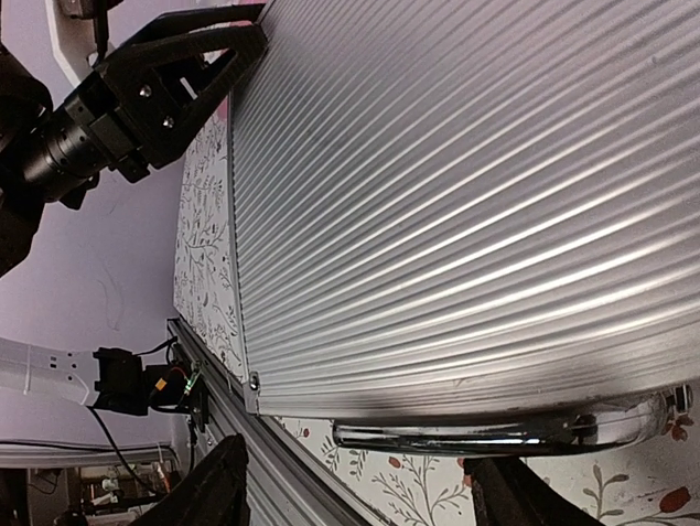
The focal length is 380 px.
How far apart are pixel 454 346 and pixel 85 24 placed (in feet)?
0.78

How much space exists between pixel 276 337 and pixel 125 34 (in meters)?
0.77

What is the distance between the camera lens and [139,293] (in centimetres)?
65.3

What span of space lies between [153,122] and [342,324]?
0.15 metres

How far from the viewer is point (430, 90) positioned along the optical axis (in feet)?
0.25

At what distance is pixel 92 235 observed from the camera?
0.59m

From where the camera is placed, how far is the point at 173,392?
0.46 m

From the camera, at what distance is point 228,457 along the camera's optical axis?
0.263 ft

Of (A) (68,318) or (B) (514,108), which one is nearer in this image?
(B) (514,108)

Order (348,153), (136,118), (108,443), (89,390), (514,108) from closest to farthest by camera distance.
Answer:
(514,108) → (348,153) → (136,118) → (89,390) → (108,443)

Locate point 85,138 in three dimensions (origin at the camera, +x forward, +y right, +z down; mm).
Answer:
(179, -159, -74)

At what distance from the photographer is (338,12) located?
11.1cm

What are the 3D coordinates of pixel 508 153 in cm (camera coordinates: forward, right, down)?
(6.2, 2.9, -2.0)

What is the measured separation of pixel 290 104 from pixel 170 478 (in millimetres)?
884

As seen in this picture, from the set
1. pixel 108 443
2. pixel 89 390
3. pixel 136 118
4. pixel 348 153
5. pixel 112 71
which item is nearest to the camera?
pixel 348 153

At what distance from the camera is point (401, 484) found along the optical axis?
162mm

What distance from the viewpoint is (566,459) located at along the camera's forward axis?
0.328 ft

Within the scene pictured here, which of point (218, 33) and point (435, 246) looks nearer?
point (435, 246)

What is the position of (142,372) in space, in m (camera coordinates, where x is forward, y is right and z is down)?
(0.466, -0.296, 0.156)

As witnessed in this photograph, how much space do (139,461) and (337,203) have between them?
0.83 meters

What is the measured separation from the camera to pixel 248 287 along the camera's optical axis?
0.511ft

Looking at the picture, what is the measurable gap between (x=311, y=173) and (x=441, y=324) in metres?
0.07

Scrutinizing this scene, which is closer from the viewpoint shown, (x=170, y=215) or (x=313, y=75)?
(x=313, y=75)
